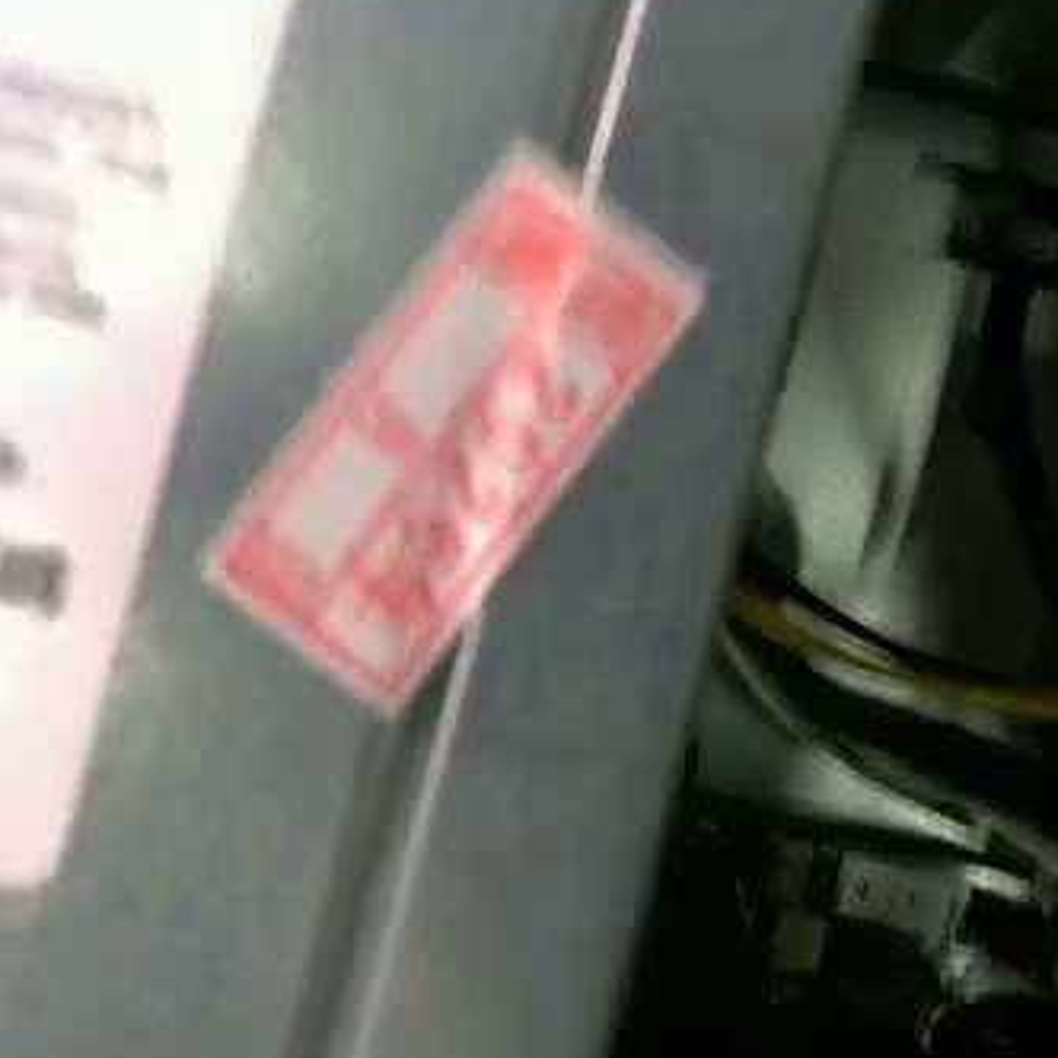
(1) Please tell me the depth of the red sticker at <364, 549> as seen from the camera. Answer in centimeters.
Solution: 3.6 cm.
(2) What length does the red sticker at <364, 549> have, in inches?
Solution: 0.6 in.
